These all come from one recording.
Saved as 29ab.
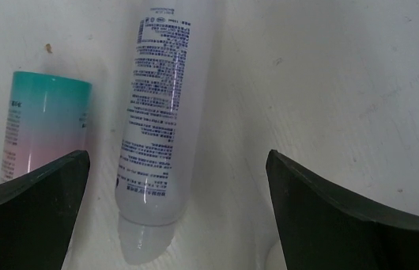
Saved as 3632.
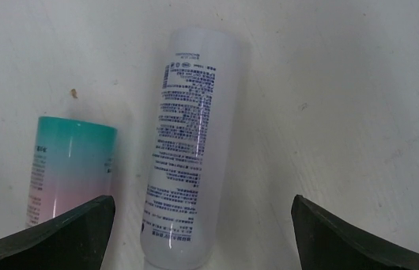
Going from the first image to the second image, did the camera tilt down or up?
up

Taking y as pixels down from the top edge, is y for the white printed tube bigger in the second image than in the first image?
yes

